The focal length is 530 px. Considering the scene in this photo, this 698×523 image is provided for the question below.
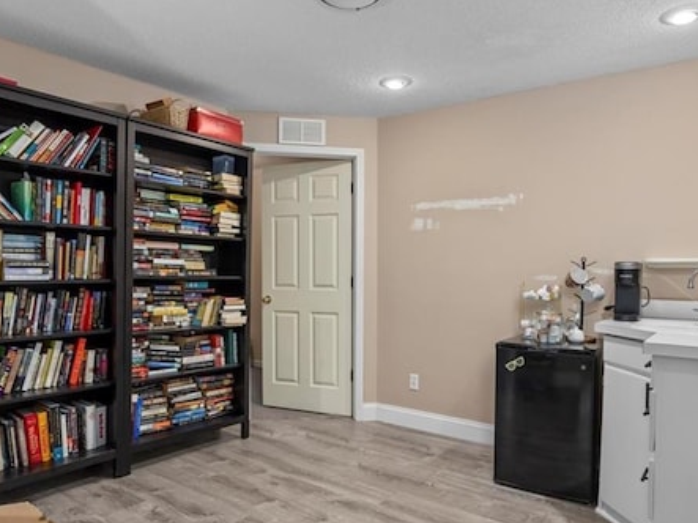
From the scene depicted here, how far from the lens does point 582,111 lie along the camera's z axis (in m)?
3.39

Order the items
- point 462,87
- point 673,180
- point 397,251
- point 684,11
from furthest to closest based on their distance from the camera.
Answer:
point 397,251
point 462,87
point 673,180
point 684,11

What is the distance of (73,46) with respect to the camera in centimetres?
306

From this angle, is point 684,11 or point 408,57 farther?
point 408,57

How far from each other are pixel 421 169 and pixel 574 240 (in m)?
1.29

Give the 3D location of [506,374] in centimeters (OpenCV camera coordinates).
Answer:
(91, 65, 306)

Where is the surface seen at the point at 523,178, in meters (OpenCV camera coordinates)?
(1.21, -0.57, 3.65)

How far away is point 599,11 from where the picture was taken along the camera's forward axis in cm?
247

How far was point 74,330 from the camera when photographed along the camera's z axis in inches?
121

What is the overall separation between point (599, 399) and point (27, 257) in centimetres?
323

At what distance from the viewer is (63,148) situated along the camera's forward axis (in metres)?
3.01

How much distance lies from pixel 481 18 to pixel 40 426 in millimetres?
3126

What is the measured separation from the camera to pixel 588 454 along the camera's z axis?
9.16 feet

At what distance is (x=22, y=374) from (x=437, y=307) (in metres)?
2.69

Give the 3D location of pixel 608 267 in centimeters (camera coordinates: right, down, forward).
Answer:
(162, 3, 328)

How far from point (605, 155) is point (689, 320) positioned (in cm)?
110

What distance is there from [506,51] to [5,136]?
106 inches

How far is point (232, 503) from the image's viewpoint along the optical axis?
2.85 m

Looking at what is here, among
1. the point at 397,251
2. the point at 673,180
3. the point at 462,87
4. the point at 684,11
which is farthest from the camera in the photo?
the point at 397,251

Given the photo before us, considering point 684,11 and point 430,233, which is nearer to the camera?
point 684,11

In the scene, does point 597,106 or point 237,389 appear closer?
point 597,106

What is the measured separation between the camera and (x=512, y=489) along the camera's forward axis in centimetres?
301

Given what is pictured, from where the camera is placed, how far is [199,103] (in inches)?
161
